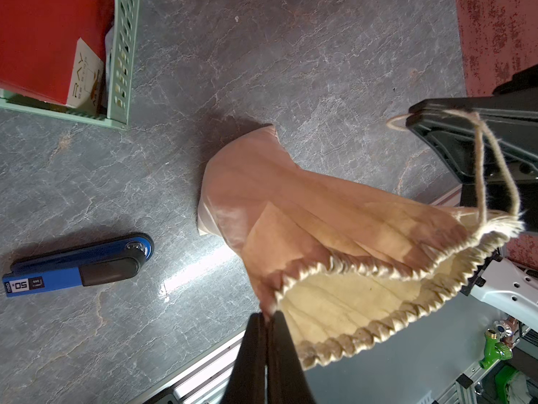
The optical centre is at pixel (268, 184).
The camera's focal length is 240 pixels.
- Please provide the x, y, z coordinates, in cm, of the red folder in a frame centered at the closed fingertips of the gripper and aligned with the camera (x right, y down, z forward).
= (-14.1, -13.3, 3.6)
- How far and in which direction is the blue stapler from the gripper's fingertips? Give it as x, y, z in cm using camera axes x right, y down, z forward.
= (-18.6, 3.3, 19.2)
